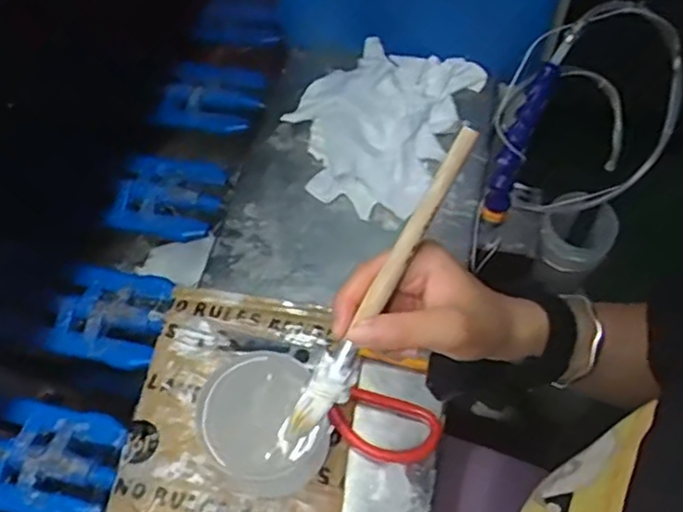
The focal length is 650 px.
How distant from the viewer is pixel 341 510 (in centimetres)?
50.2

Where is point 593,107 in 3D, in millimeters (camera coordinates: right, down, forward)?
(281, -166, 729)

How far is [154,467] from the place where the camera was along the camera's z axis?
516mm

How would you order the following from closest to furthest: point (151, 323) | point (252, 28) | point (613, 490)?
point (613, 490), point (151, 323), point (252, 28)

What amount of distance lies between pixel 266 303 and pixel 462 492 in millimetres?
260

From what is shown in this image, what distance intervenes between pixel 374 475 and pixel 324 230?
0.770 feet

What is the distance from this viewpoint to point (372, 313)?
1.156 feet

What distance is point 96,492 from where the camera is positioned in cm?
55.2

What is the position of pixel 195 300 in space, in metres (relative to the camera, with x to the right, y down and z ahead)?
(-0.131, 0.039, 0.585)

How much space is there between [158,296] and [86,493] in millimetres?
192

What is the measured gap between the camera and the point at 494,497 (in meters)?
0.623

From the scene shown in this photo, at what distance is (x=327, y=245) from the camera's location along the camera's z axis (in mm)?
626

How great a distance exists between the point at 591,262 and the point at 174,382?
0.444m

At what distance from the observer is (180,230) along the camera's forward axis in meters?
0.686

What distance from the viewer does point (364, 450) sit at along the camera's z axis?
1.694 ft

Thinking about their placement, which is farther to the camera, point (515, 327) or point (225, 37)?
point (225, 37)

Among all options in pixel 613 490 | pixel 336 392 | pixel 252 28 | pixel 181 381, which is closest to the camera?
pixel 613 490

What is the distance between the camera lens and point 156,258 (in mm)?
769

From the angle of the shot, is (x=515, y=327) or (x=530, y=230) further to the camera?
(x=530, y=230)

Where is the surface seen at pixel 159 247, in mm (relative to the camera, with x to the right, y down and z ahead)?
(-214, -10, 768)

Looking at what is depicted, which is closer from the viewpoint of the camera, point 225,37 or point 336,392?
point 336,392

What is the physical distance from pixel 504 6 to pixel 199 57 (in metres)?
0.481

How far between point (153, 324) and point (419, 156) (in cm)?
31.5
